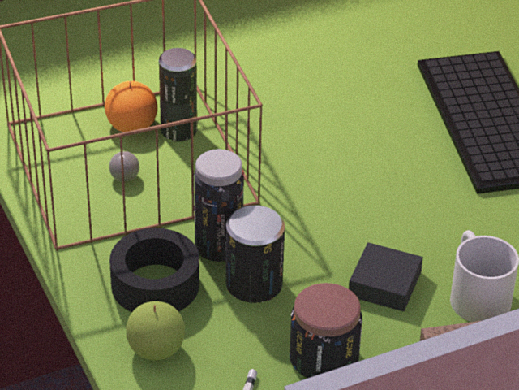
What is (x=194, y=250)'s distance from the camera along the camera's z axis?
82.39 inches

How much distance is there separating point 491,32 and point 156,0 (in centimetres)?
53.5

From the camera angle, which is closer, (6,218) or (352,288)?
(352,288)

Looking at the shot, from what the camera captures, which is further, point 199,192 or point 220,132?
point 220,132

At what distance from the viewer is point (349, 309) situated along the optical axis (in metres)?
1.952

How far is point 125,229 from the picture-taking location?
2.176m

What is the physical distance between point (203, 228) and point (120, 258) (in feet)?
0.382

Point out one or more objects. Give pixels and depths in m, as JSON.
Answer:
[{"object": "jar", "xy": [216, 200], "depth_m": 2.068}]

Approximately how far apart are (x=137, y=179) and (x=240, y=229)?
28.6 centimetres

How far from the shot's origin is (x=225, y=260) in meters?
2.140

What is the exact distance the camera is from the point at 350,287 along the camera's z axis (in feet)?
6.857

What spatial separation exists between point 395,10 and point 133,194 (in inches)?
23.52

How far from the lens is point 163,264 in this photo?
213.9cm

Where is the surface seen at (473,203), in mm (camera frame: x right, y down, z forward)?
(296, 12, 2244)

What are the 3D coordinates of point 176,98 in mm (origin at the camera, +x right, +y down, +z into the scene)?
(-116, -135, 2275)

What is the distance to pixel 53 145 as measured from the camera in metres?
2.320

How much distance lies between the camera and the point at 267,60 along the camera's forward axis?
248.2 cm

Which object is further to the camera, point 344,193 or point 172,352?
point 344,193
